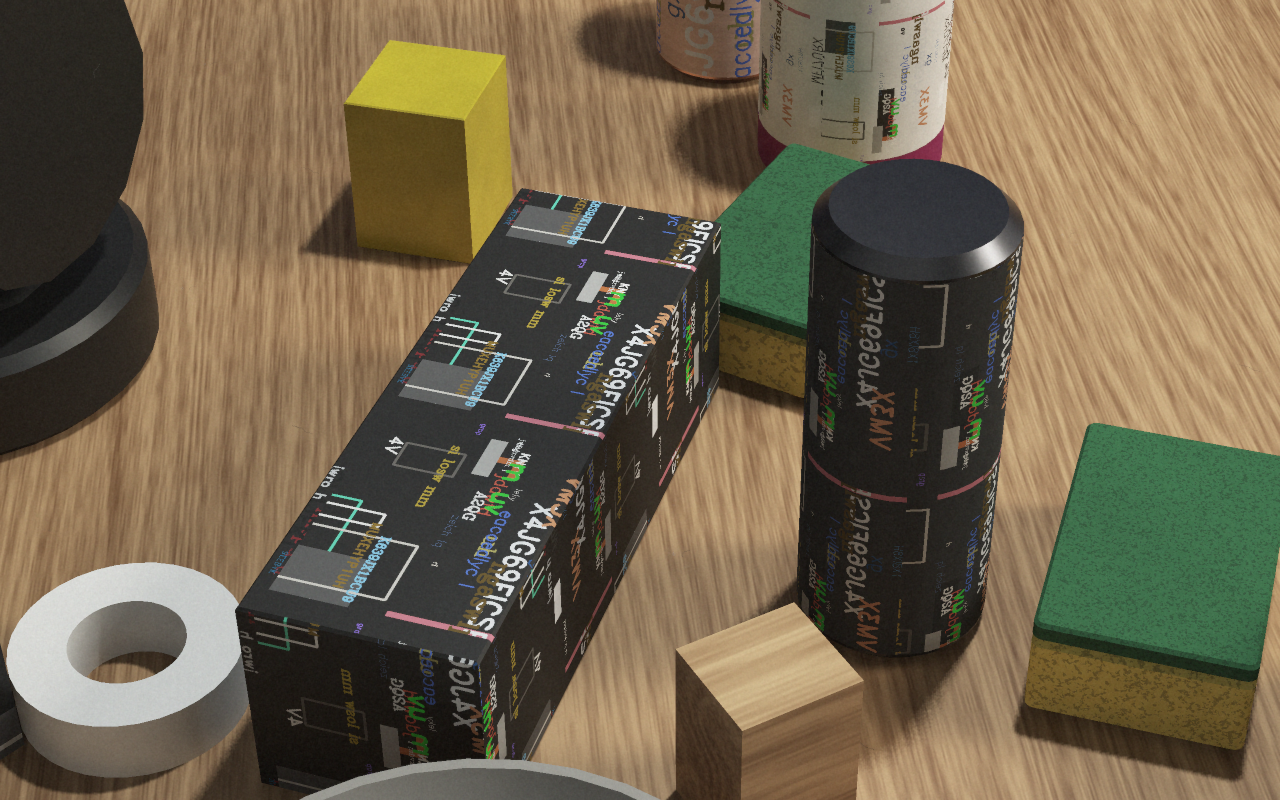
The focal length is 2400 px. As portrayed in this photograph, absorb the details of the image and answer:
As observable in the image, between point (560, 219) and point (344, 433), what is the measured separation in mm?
96

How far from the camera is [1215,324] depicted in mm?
786

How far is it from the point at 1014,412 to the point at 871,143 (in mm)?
130

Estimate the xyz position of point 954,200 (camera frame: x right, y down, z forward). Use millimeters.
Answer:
(79, -50, 602)

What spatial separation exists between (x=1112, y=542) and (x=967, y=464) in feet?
0.189

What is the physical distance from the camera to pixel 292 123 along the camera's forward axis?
0.891 m

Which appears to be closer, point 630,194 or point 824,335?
point 824,335

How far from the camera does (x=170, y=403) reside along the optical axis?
0.758 meters

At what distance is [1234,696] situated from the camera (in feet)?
2.040

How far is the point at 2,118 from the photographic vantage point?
2.244 ft

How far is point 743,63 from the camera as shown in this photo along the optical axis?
901 mm

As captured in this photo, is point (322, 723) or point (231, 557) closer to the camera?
point (322, 723)

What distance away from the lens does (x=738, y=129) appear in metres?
0.884

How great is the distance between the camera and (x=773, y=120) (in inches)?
33.36

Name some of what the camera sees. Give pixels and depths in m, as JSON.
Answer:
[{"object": "can", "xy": [904, 402], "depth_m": 0.605}]

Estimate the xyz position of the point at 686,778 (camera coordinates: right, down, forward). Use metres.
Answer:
(0.012, 0.097, 0.617)

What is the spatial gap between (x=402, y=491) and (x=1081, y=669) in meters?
0.184

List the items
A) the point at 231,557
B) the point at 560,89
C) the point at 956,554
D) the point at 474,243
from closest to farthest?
the point at 956,554 < the point at 231,557 < the point at 474,243 < the point at 560,89
